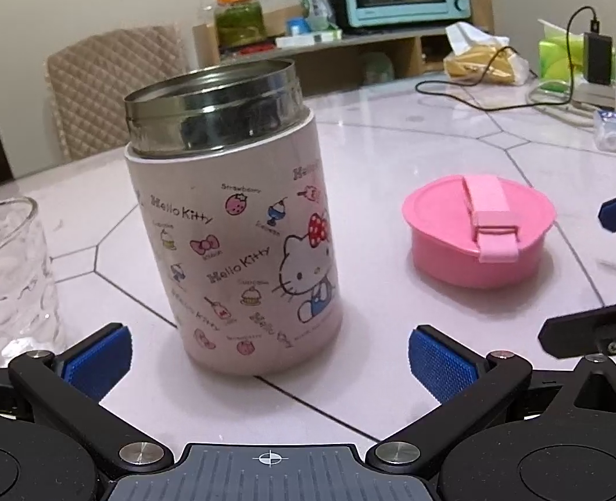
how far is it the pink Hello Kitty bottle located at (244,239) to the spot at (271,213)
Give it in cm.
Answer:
1.4 cm
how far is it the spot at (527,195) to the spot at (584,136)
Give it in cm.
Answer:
25.7 cm
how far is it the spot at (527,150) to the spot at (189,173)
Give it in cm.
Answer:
35.7 cm
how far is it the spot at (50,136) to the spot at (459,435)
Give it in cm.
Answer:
145.1 cm
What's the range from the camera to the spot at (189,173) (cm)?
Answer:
14.5 cm
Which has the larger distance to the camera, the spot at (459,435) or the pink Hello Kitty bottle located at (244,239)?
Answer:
the pink Hello Kitty bottle located at (244,239)
